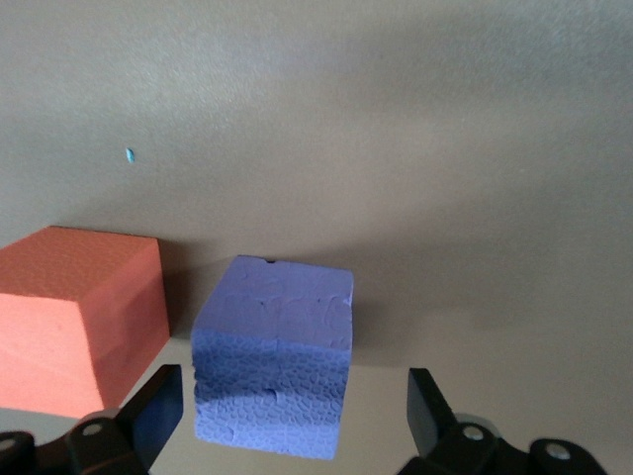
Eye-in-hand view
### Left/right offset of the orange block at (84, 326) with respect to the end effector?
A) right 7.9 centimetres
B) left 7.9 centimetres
B)

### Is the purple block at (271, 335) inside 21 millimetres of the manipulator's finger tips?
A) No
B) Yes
A)

